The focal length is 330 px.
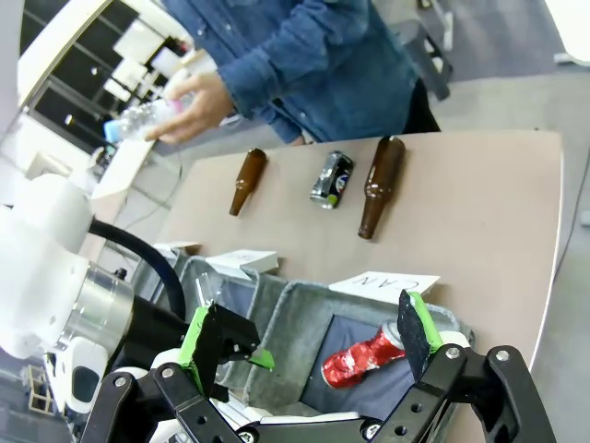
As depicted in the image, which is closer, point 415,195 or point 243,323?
point 243,323

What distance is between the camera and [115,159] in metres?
2.539

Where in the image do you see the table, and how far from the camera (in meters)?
[478,212], 0.469 meters

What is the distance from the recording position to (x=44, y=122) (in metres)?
4.385

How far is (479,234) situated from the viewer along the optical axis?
0.454 m

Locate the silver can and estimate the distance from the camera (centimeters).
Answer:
(330,179), 66.1 centimeters

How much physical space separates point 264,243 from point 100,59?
5.779 meters

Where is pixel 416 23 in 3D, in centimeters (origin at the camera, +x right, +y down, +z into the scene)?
(68.7, -115.2, 157.6)

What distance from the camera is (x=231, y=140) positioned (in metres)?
3.201

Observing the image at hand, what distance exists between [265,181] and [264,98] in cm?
36.9

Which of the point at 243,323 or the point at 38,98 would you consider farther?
the point at 38,98

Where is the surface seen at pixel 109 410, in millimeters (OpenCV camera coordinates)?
(-53, 52, 75)

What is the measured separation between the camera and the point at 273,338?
514mm

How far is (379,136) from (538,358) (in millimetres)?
991

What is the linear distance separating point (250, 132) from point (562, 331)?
2.840 metres

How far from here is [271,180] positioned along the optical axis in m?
0.869

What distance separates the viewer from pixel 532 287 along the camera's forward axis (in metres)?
0.368

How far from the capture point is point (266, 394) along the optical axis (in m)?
0.505

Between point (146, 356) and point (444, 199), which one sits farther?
point (444, 199)
